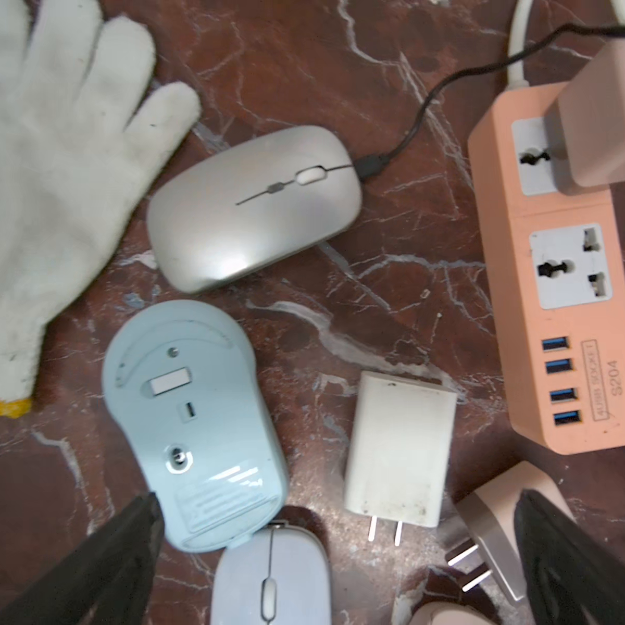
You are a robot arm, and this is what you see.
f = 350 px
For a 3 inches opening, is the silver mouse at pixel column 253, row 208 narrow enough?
yes
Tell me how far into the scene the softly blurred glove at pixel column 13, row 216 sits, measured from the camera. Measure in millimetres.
About 181 millimetres from the camera.
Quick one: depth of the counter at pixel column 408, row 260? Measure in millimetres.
I'd say 191 millimetres.
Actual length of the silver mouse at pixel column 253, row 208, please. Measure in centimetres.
I'd guess 10.7 centimetres.
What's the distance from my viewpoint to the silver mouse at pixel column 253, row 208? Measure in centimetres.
Its depth is about 16.7 centimetres.
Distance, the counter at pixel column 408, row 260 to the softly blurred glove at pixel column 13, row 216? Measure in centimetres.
Around 20.7 centimetres.
